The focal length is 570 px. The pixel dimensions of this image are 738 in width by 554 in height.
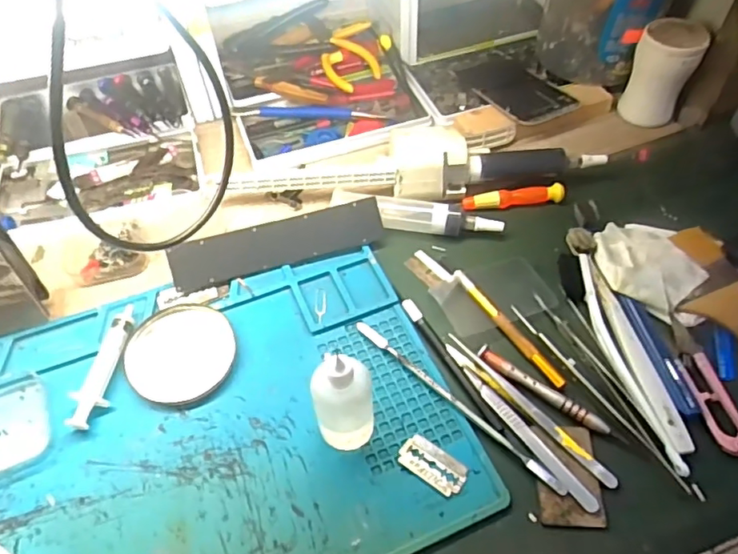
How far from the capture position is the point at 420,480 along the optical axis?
34.6 cm

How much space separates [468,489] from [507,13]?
60.0cm

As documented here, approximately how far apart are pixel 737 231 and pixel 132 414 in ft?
1.57

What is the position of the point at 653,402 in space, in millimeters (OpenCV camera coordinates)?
(185, 81, 372)

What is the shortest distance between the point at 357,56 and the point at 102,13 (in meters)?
0.24

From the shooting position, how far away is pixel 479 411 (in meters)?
0.38

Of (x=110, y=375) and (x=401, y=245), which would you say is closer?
(x=110, y=375)

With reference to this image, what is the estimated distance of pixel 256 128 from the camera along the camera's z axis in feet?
1.87

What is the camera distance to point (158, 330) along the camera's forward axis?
16.26 inches

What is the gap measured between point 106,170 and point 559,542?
476 millimetres

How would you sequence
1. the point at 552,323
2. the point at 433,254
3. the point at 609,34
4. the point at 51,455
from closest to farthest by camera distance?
the point at 51,455, the point at 552,323, the point at 433,254, the point at 609,34

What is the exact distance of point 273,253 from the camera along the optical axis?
1.475ft

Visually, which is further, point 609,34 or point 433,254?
point 609,34

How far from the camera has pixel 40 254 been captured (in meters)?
0.48

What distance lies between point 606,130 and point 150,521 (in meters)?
0.51

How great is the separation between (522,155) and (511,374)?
19.9cm

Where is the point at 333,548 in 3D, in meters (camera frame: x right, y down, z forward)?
(-0.020, 0.155, 0.325)

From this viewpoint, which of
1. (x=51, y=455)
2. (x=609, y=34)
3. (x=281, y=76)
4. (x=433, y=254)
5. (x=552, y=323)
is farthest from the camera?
(x=281, y=76)

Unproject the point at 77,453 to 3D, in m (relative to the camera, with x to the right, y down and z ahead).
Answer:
(-0.186, 0.113, 0.366)

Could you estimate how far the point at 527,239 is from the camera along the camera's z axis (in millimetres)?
467

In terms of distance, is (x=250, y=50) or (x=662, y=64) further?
(x=250, y=50)

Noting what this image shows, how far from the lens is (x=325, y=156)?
1.745 feet

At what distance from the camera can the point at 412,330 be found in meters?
0.41
